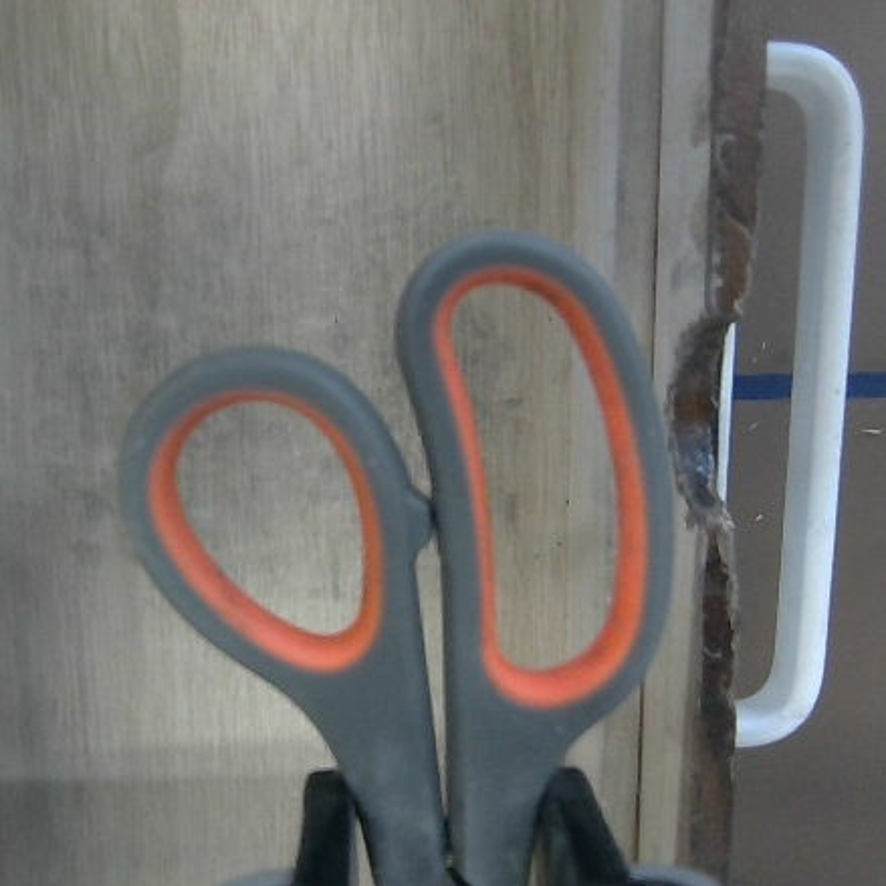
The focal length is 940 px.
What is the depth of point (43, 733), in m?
0.26
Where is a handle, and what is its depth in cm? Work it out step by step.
Position in the image: (804, 71)
Opposite edges: (786, 735), (817, 50)
Apparent size = sqrt((817 - 786)^2 + (735 - 50)^2) = 686 px
Actual size ≈ 16.1 cm
Depth = focal length * actual size / apparent size = 940 * 16.1 / 686 = 22.1 cm
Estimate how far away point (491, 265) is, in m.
0.13
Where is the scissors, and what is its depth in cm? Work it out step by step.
Position in the image: (449, 868)
Opposite edges: (289, 697), (664, 448)
Apparent size = sqrt((664 - 289)^2 + (697 - 448)^2) = 450 px
Actual size ≈ 6.7 cm
Depth = focal length * actual size / apparent size = 940 * 6.7 / 450 = 14.0 cm
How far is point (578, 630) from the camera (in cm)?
26.1
